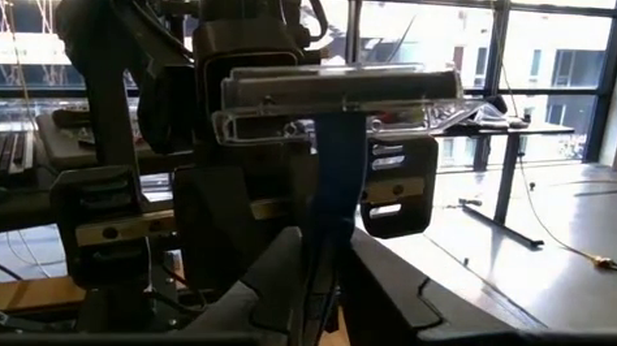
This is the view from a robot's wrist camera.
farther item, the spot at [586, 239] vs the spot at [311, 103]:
spot at [586, 239]
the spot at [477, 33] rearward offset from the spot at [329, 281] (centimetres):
398
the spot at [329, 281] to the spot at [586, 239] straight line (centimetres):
357
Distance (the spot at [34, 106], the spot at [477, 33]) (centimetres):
393
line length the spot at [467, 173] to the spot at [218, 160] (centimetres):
427
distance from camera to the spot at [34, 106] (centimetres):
310
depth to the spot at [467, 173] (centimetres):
417
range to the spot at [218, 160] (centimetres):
21
